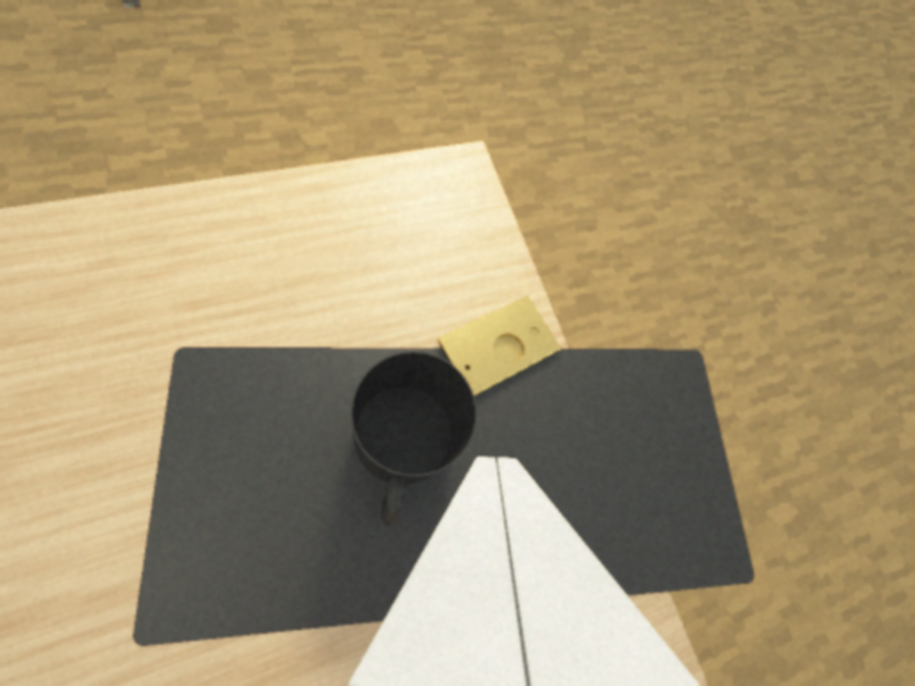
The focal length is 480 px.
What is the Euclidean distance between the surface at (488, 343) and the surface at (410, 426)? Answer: 0.10 m
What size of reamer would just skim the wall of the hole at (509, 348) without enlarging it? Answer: 0.03 m
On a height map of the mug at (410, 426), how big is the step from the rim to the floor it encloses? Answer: 0.09 m
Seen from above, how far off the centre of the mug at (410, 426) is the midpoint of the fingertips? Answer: 0.05 m
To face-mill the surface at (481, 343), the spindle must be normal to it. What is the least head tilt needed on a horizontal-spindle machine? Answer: 90°
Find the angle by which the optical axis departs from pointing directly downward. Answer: 22°
